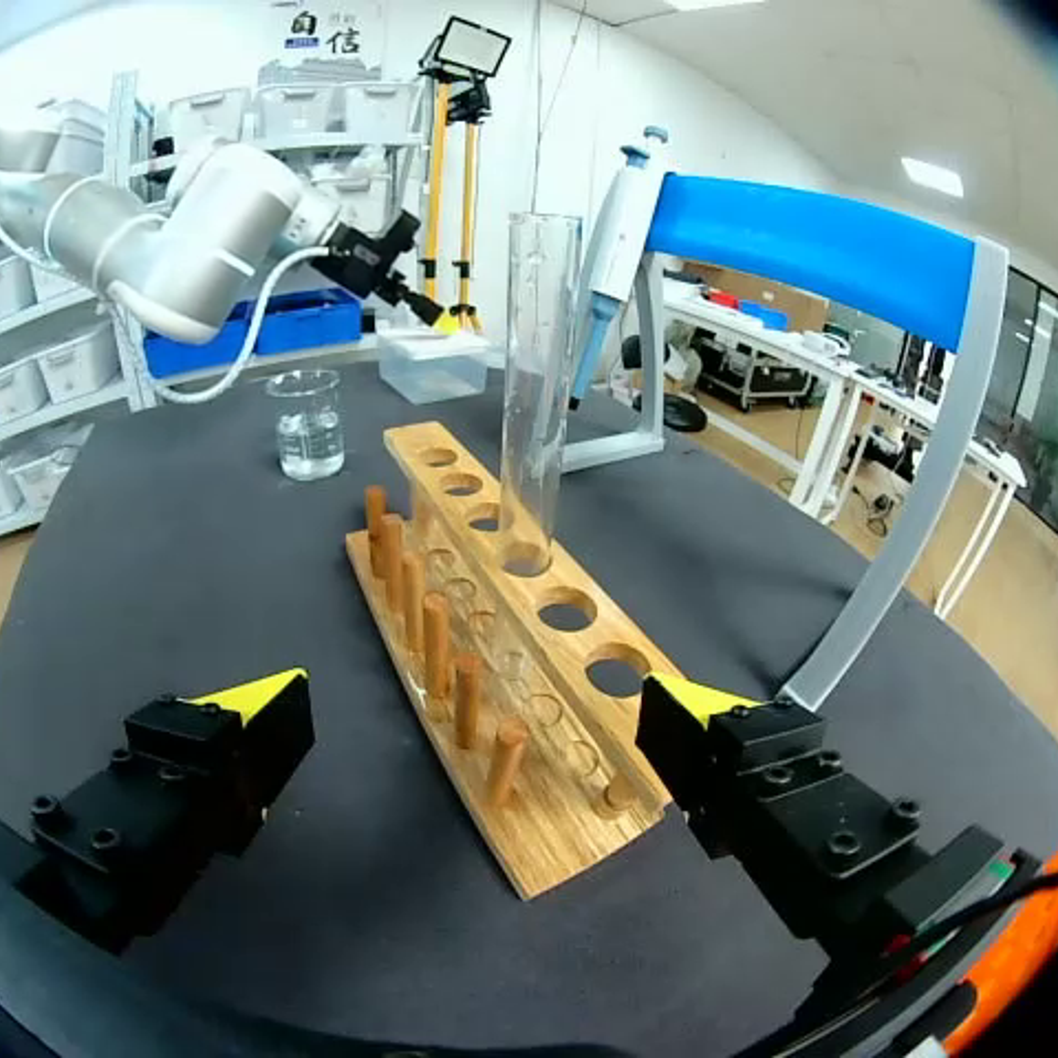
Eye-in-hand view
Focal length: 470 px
The tube at [538, 364] measures 1.9cm across.
Measured from the camera, the tube at [538, 364] is 12.8cm away.
